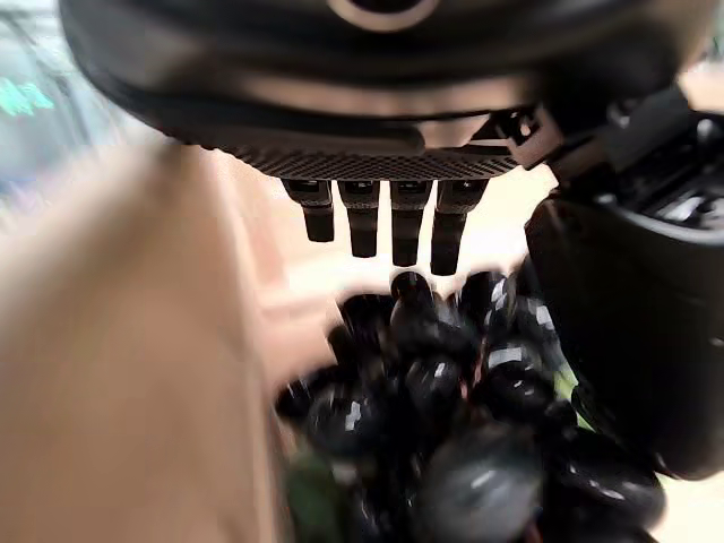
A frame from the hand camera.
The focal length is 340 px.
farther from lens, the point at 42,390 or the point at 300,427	the point at 300,427
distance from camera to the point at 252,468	14 cm
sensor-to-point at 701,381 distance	6 cm
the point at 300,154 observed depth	7 cm
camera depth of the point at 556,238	7 cm
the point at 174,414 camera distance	11 cm
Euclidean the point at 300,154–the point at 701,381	9 cm
